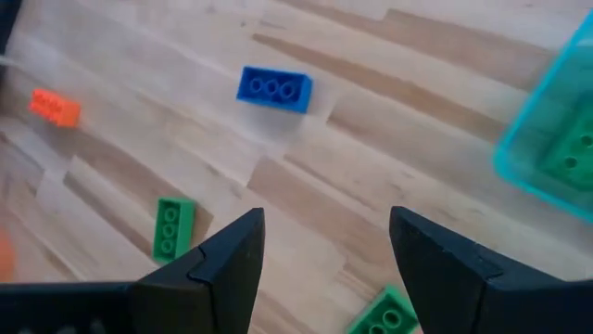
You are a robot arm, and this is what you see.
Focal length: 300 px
Suppose the green block located at (171, 245) were carried across to the other side of the gripper. Would the gripper then be to the left of it, as the camera sees it?
[1] no
[2] yes
[2]
After turning this image 90 degrees to the left, is the orange block located at (58, 109) in the bottom or top half?
[1] top
[2] bottom
[2]
Would panning the wrist camera slightly right bring the green block located at (171, 245) nearer the image centre?
[1] no
[2] yes
[1]
If the blue block located at (274, 88) drifted to the right in the image, would it gain clearance from the orange block located at (58, 109)?
[1] yes
[2] no
[1]
Going from the bottom of the image toward the top, which do you get to later: the blue block located at (274, 88) or the green block located at (171, 245)?
[1] the green block
[2] the blue block
[2]
